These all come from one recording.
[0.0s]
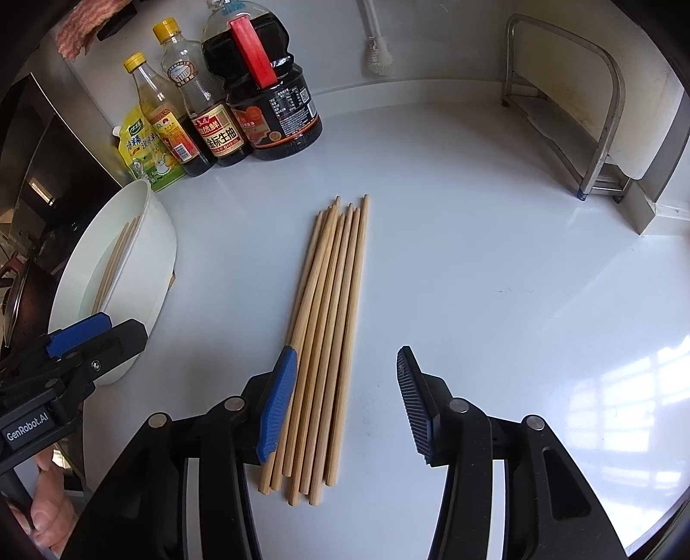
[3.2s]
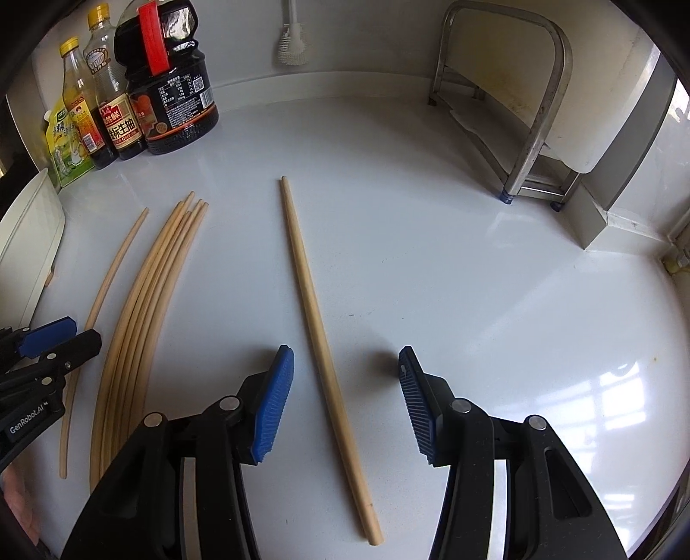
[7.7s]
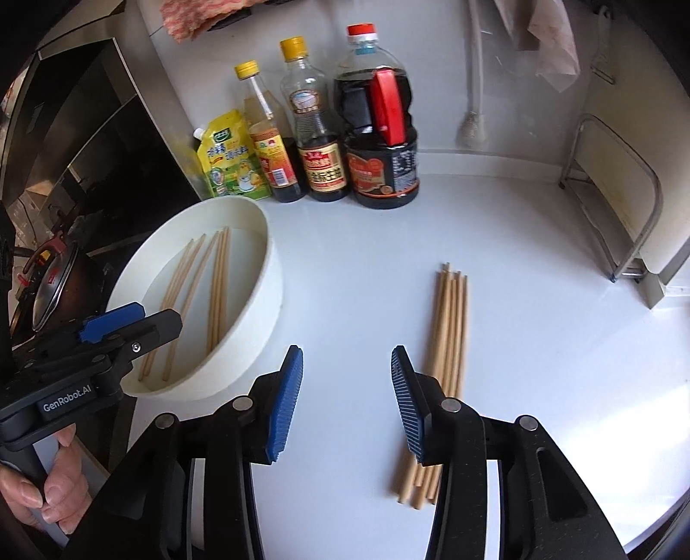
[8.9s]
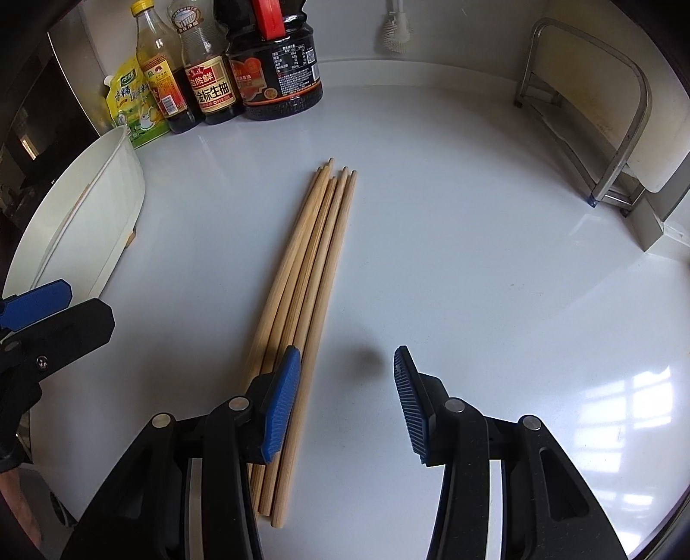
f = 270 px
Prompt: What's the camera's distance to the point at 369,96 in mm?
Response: Roughly 263 mm

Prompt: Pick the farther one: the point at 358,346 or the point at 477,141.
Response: The point at 477,141

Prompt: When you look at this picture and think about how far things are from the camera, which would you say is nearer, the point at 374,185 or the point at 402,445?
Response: The point at 402,445

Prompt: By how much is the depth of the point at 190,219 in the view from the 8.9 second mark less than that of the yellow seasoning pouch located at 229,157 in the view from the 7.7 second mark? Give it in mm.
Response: 206 mm

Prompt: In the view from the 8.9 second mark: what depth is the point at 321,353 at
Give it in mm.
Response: Roughly 137 mm

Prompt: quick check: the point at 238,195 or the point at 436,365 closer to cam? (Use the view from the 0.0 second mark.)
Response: The point at 436,365

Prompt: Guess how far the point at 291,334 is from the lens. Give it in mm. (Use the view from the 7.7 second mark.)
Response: Roughly 286 mm

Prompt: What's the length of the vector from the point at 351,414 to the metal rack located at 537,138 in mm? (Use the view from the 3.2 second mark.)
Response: Roughly 214 mm

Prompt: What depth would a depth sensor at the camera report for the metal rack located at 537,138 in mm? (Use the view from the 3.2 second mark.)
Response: Roughly 128 mm

